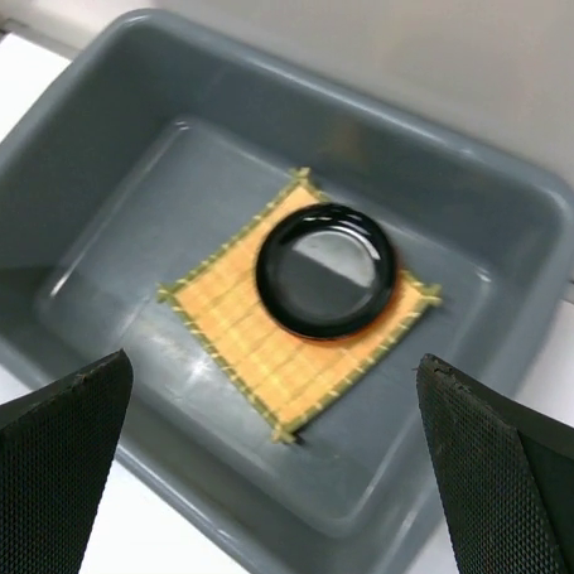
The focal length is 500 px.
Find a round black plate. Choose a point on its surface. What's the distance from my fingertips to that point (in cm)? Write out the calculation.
Where the fingertips would meet: at (273, 362), depth ~ 14.9 cm
Round black plate: at (327, 259), depth ~ 53.4 cm
Forward = object depth - fingertip depth = 53.4 - 14.9 = 38.5 cm
Right of the fingertips ~ 4.3 cm
Down from the fingertips ~ -6.2 cm
Distance = sqrt(forward**2 + right**2 + down**2) = sqrt(38.5**2 + 4.3**2 + (-6.2)**2) = 39.2 cm
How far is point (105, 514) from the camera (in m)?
0.511
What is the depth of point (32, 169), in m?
0.510
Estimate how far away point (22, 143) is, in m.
0.490
